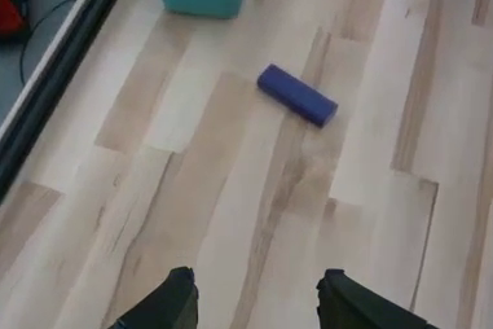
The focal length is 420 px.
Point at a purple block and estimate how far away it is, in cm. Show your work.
Position in the image: (302, 99)
Endpoints: (261, 73), (331, 117)
Span in pixels = √((331 - 261)² + (117 - 73)²) = 83 px
Actual span ≈ 7.8 cm
Depth = focal length · actual span / span in pixels = 420 · 7.8 / 83 = 39.5 cm
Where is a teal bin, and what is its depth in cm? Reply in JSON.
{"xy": [201, 1], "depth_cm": 41.4}
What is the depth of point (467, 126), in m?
0.379
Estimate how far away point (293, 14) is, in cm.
43.3
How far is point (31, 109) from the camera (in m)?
0.386
